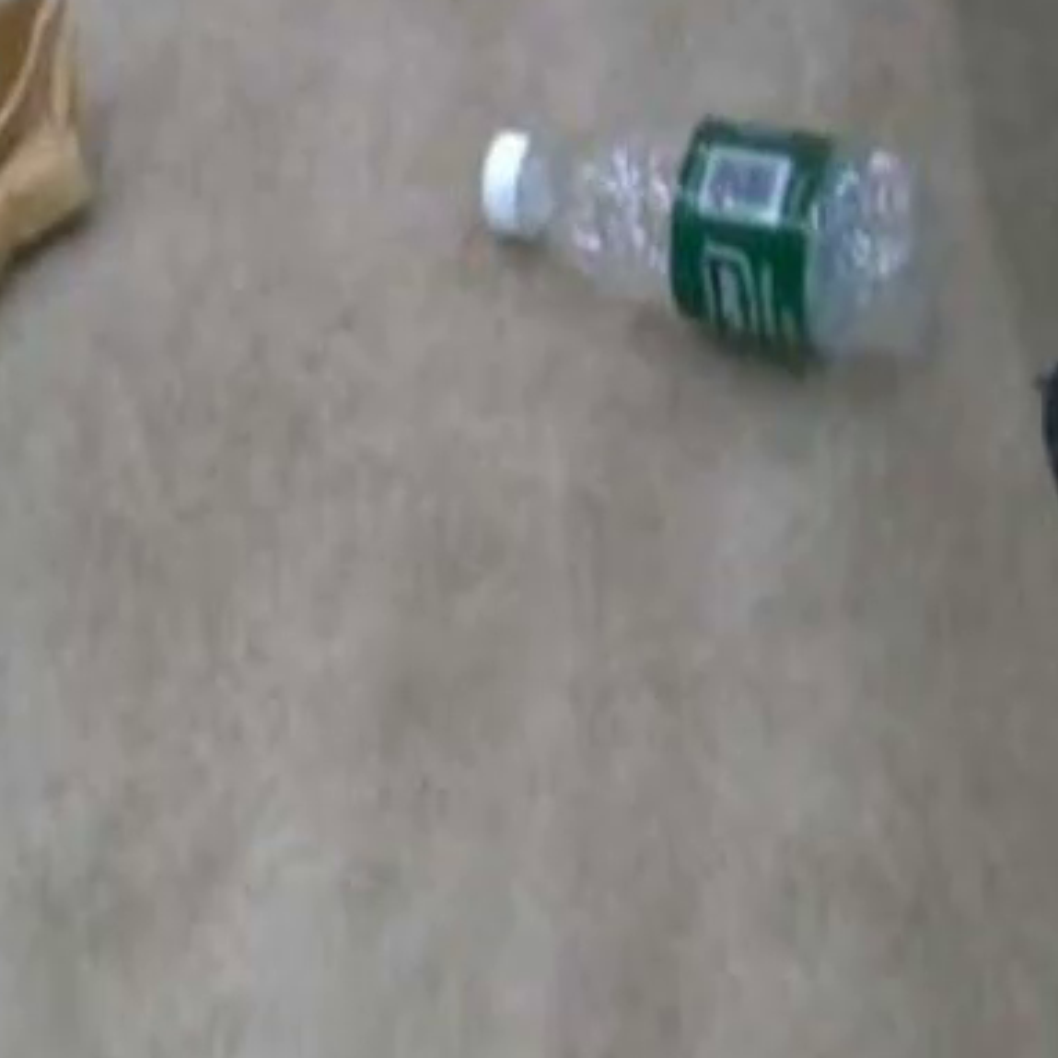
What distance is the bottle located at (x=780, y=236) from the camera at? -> 47.9 centimeters
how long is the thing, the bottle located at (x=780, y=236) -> 17.9 centimeters
